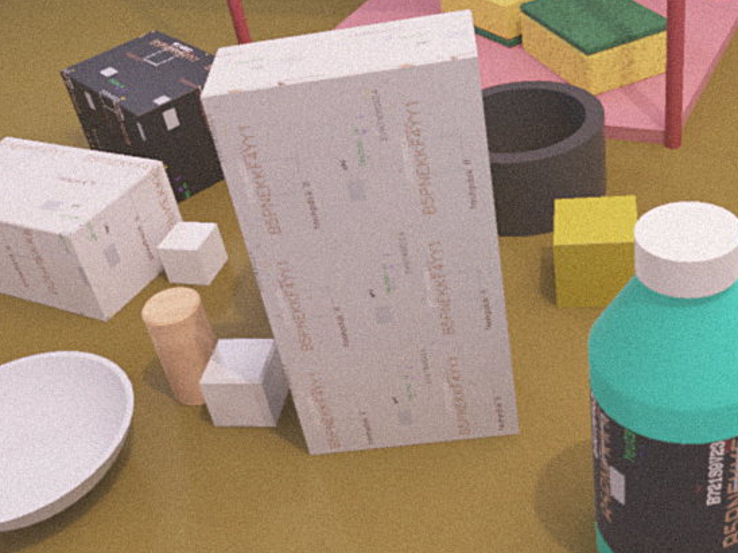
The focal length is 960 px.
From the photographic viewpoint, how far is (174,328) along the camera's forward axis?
44.1cm

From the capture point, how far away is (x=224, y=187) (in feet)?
2.104

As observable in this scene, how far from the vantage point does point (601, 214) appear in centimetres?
47.2

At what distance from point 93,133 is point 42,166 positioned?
0.373ft

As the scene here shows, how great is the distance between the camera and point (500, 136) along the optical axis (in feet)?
1.951

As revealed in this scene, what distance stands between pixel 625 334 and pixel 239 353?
211 millimetres

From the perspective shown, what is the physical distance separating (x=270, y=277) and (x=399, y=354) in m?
0.063

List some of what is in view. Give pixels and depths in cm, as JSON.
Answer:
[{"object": "box", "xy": [372, 228], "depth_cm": 35.6}, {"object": "cylinder", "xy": [181, 339], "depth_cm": 44.5}, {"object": "block", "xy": [193, 253], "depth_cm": 53.9}]

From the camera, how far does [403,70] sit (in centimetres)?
31.8

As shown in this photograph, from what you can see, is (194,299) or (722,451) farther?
(194,299)

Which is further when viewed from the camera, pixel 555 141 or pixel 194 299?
pixel 555 141

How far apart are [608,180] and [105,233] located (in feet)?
0.953

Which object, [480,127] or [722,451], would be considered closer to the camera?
[722,451]

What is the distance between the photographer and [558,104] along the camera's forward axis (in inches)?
22.48

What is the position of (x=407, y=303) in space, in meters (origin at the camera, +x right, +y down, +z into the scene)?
(0.015, 0.011, 0.376)

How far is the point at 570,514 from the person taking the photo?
37.9 centimetres

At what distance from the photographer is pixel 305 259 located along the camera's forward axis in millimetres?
365

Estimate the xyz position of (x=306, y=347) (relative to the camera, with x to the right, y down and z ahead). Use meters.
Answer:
(-0.026, 0.029, 0.392)
